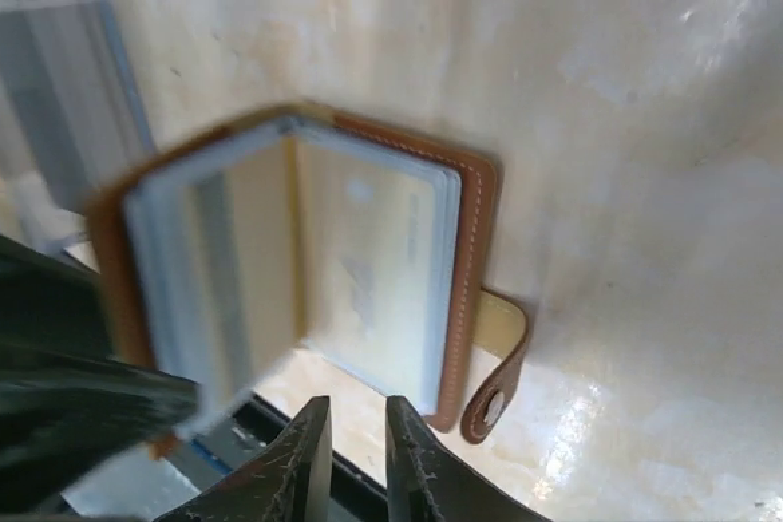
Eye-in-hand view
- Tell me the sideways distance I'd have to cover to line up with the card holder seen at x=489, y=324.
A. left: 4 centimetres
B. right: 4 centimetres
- B
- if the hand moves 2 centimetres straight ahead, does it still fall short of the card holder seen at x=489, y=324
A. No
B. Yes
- B
